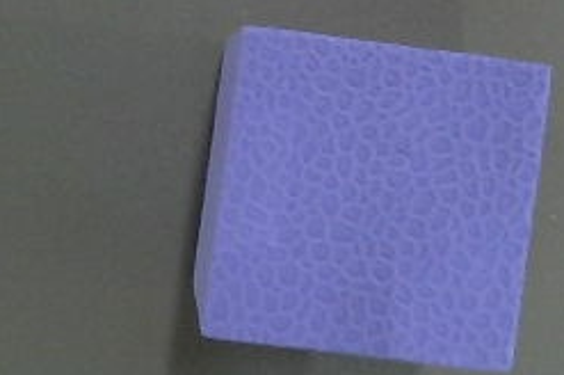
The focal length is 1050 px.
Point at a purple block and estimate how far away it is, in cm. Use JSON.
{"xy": [375, 168], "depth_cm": 20.2}
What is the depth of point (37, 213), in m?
0.261
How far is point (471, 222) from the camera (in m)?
0.203
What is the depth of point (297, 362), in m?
0.264
